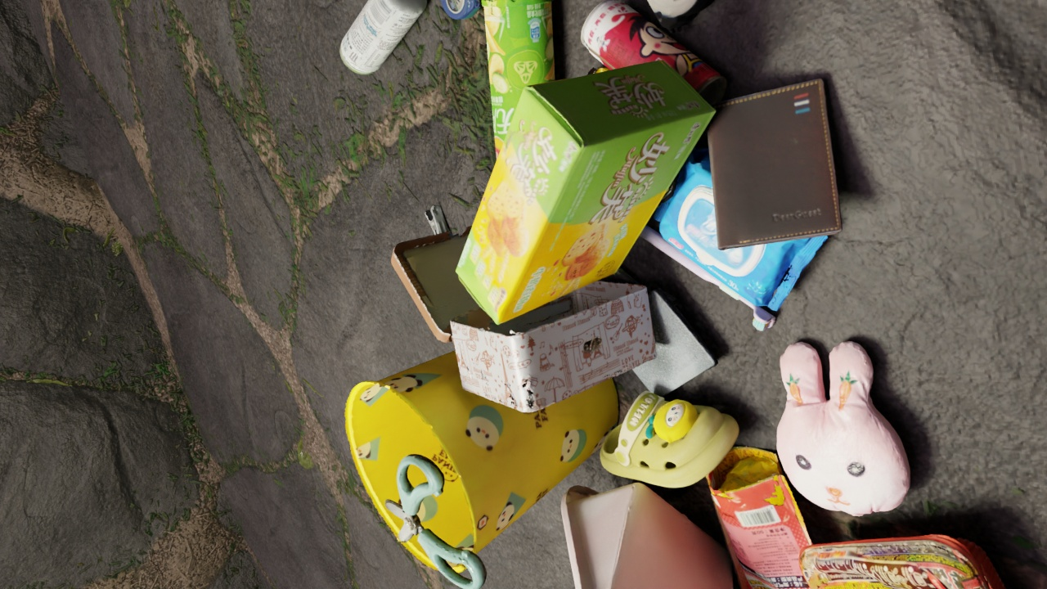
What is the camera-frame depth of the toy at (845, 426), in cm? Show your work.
Opposite edges: (799, 342), (865, 515)
Real size across the view ≈ 16.4 cm
Size in the image = sqrt((865 - 799)^2 + (515 - 342)^2) = 185 px
Focal length ≈ 750 px
Distance = focal length * real size / size in the image = 750 * 16.4 / 185 = 66.5 cm
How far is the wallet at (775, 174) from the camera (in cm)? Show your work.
Opposite edges: (762, 91), (781, 241)
Real size across the view ≈ 12.2 cm
Size in the image = sqrt((781 - 762)^2 + (241 - 91)^2) = 151 px
Distance = focal length * real size / size in the image = 750 * 12.2 / 151 = 60.6 cm
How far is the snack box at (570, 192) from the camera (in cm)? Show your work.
Opposite edges: (659, 61), (495, 323)
Real size across the view ≈ 26.0 cm
Size in the image = sqrt((659 - 495)^2 + (323 - 61)^2) = 309 px
Distance = focal length * real size / size in the image = 750 * 26.0 / 309 = 63.1 cm
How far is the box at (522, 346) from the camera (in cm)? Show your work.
Opposite edges: (392, 265), (654, 343)
Real size across the view ≈ 29.2 cm
Size in the image = sqrt((654 - 392)^2 + (343 - 265)^2) = 273 px
Distance = focal length * real size / size in the image = 750 * 29.2 / 273 = 80.2 cm
